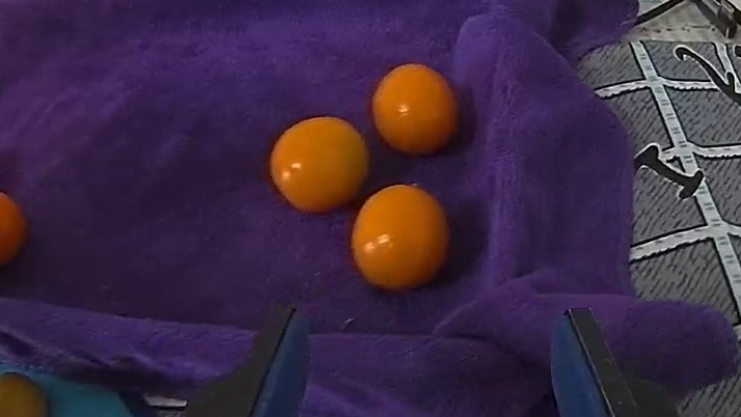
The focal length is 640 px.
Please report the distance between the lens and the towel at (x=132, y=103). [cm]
Around 28.3 cm.

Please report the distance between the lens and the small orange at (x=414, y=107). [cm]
Around 23.0 cm.

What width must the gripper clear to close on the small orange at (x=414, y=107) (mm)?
Around 31 mm, I'd say.

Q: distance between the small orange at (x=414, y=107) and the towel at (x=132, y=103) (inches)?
Around 5.8 in, point to point.

